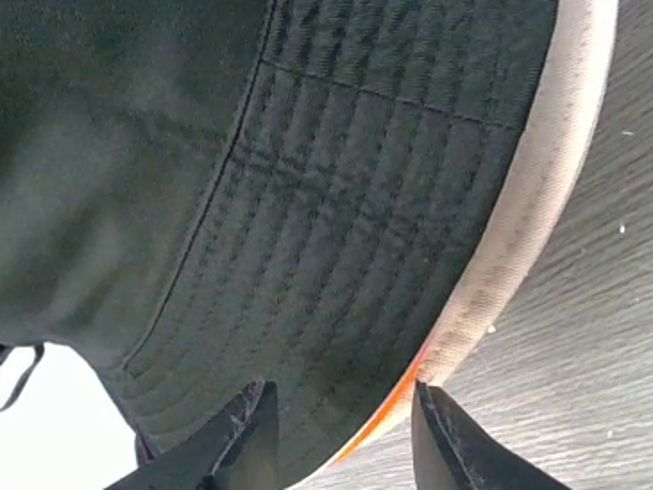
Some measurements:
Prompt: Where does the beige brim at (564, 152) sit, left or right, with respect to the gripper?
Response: right

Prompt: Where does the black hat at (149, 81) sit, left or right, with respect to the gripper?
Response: left

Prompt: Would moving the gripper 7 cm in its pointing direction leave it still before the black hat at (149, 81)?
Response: No

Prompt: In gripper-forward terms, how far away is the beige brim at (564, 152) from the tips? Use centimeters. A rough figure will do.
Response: 3

